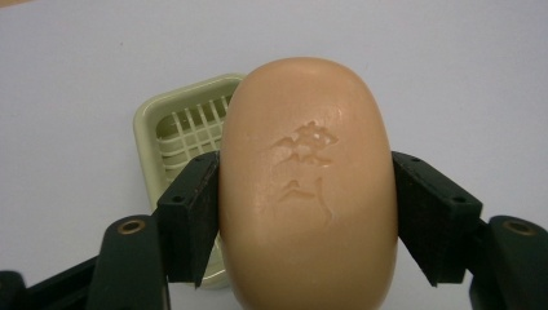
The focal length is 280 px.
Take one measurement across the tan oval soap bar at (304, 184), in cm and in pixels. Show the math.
Actual size: about 5.1 cm
Opposite edges: (220, 184), (393, 184)
Size in pixels = 393 - 220 = 173 px
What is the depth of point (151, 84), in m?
0.23
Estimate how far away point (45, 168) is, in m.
0.19
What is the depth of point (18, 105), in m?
0.22
